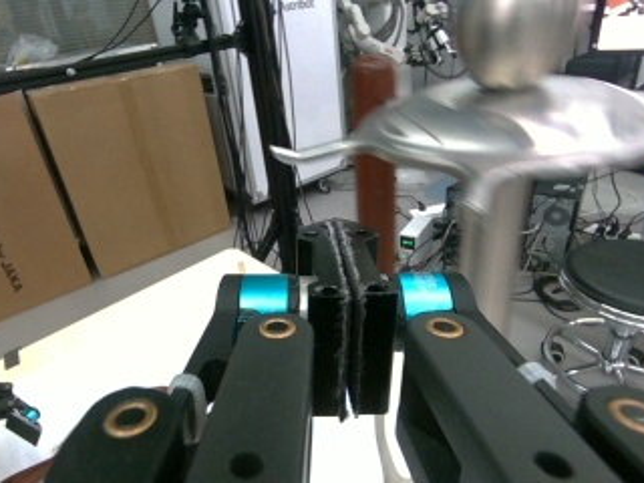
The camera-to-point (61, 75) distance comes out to 1.16 m.
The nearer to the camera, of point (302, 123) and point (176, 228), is point (176, 228).
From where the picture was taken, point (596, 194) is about 2.22 m away.
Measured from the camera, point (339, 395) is 0.08 m away.
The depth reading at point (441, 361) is 0.06 m.
